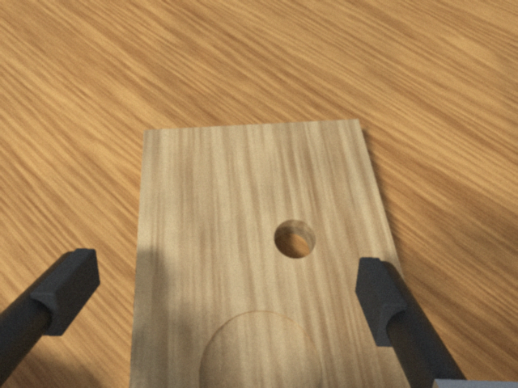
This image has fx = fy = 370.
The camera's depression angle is 62°.
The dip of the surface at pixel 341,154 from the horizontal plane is 0°.
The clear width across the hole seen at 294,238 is 0.02 m.
